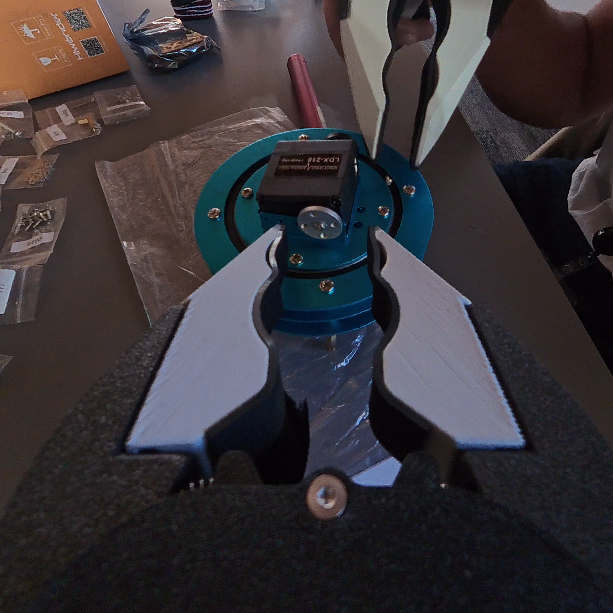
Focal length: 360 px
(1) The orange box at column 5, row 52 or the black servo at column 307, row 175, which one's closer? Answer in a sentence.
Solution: Checking the black servo at column 307, row 175 against the orange box at column 5, row 52, the one with less depth is the black servo.
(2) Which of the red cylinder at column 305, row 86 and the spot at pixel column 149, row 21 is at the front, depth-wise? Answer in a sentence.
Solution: Of the red cylinder at column 305, row 86 and the spot at pixel column 149, row 21, the lower depth value goes to the red cylinder at column 305, row 86.
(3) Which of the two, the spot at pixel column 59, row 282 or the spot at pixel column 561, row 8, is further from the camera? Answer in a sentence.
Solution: Between the spot at pixel column 59, row 282 and the spot at pixel column 561, row 8, the object deeper in the scene is the spot at pixel column 561, row 8.
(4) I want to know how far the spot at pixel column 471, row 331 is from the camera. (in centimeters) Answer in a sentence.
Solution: From the viewpoint of this photo, the spot at pixel column 471, row 331 is 8.4 centimeters away.
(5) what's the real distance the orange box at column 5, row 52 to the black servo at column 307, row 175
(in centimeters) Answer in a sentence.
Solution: The real-world distance between the orange box at column 5, row 52 and the black servo at column 307, row 175 is approximately 36.8 centimeters.
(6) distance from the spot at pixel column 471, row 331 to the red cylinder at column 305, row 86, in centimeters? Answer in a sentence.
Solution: A straight line from the spot at pixel column 471, row 331 to the red cylinder at column 305, row 86 would be 32.4 centimeters long.
